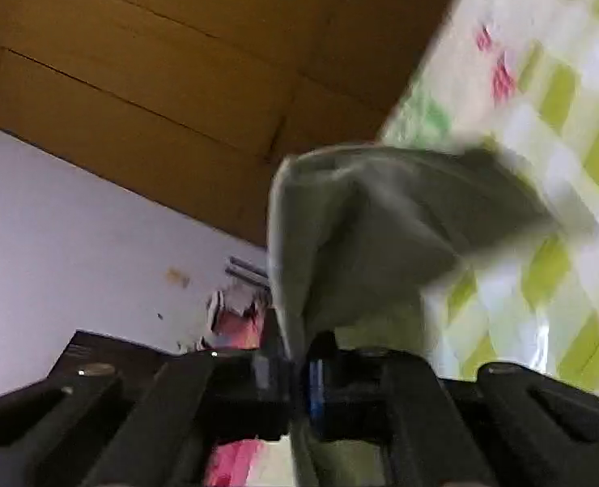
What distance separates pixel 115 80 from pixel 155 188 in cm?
53.0

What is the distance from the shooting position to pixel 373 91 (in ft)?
7.662

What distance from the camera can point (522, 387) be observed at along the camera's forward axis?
0.082 m

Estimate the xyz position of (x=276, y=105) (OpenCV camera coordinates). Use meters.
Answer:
(-0.093, -0.558, 2.416)

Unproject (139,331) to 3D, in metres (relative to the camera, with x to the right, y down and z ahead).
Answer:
(-0.571, 0.324, 2.111)

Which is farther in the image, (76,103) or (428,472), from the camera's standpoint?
(76,103)

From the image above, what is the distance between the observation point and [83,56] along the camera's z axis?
2.387 metres

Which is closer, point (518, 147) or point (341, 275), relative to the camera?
point (341, 275)

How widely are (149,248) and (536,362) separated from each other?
224.4 centimetres

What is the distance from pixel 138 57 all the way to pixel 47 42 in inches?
17.31

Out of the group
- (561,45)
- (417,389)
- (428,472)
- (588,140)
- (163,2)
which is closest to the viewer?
(428,472)

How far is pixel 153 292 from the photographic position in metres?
2.305

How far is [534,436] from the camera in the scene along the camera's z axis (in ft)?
0.227

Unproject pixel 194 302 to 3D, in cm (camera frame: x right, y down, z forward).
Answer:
(-40.6, 23.3, 233.0)

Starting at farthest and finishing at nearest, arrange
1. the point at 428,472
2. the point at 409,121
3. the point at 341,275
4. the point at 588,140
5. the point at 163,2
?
the point at 163,2
the point at 409,121
the point at 588,140
the point at 341,275
the point at 428,472

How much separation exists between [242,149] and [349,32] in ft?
2.233

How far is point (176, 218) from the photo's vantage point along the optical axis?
8.994 feet

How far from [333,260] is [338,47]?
2.288 metres

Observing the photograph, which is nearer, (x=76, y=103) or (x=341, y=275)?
(x=341, y=275)

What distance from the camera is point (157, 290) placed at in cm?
232.6

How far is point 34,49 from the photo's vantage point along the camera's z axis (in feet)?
7.823

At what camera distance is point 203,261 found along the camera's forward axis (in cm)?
257.6

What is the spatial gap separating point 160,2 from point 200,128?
1.841 feet
